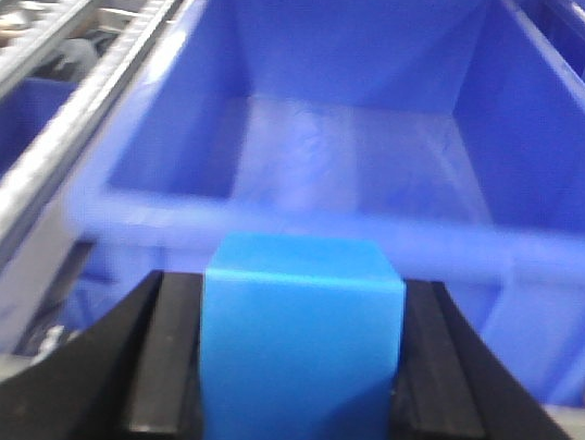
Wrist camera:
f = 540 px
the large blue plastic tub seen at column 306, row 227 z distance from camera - 290 mm.
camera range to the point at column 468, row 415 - 78 mm.
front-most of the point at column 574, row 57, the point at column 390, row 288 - The point at column 390, row 288.
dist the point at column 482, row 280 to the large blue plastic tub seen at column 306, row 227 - 106 mm.
